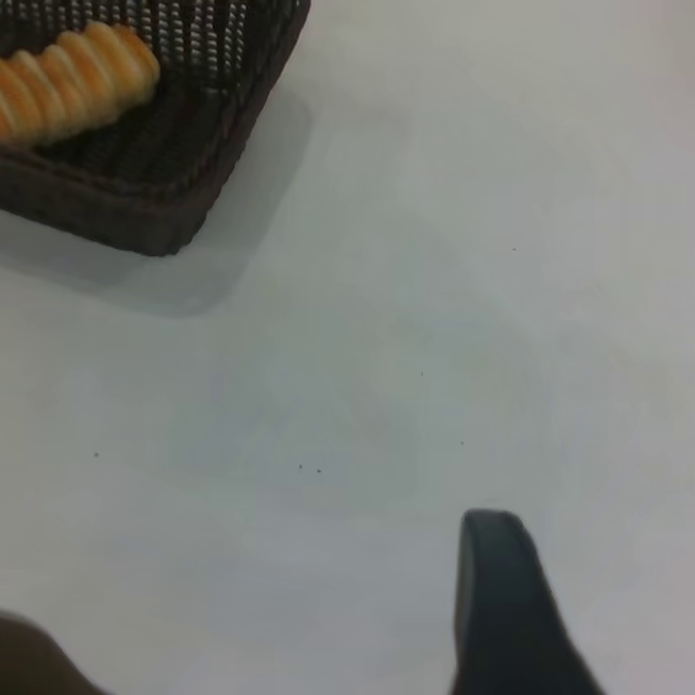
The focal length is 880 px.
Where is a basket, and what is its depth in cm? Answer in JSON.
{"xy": [145, 197], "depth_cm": 45.8}
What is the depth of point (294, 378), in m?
0.489
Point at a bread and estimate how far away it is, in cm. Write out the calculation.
Pixel: (35, 87)
Endpoints: (24, 51), (54, 140)
Span in the image = √((54 - 24)² + (140 - 51)²) = 94 px
True span ≈ 5.4 cm
Depth = focal length · true span / span in the image = 880 · 5.4 / 94 = 50.6 cm
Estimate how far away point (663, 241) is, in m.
0.547
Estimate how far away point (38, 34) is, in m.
0.609
